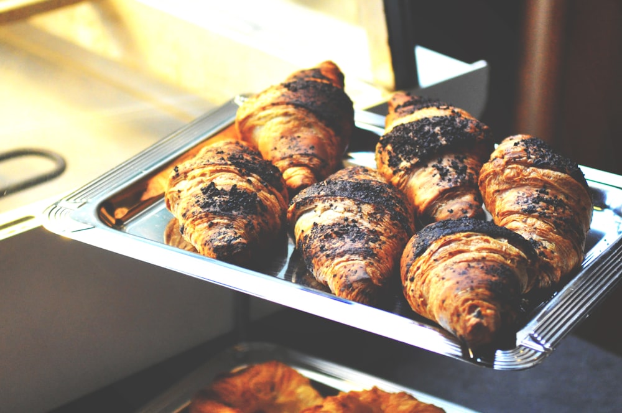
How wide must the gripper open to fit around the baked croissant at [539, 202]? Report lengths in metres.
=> Around 0.073 m, I'd say.
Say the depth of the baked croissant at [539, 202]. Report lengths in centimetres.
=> About 75.7 cm.
